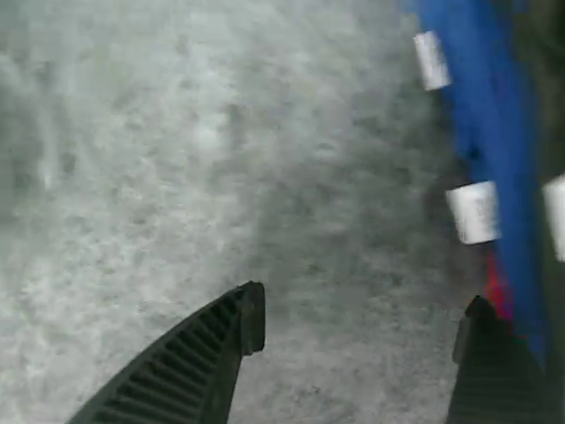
<question>Determine whether point x=173, y=226 is positioned at a distance of less than 5.6 centimetres from the camera.</question>
<answer>no</answer>
<question>Point x=203, y=150 — depth, in centimetres?</question>
<answer>12.1 centimetres</answer>
<question>How far would I have to move to get from point x=177, y=53 to point x=312, y=273 in a straight line, in centimetres?</question>
<answer>6.8 centimetres</answer>
